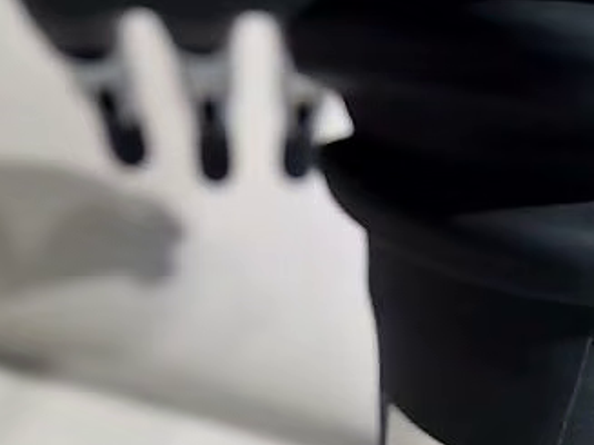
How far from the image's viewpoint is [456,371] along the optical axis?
7.1 cm

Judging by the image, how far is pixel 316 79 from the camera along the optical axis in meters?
0.07

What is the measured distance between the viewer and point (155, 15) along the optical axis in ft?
0.29

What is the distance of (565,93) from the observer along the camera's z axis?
2.14 inches

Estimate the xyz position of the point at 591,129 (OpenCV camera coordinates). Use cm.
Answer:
(2.8, -0.9, 5.6)

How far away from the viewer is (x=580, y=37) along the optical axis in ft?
0.18

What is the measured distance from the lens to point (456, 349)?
0.07m

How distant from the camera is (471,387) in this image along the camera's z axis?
0.07 metres

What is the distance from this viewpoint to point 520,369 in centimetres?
6.8

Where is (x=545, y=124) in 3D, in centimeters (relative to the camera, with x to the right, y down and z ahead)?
(2.4, -0.9, 5.7)

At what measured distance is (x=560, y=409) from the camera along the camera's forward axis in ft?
0.22
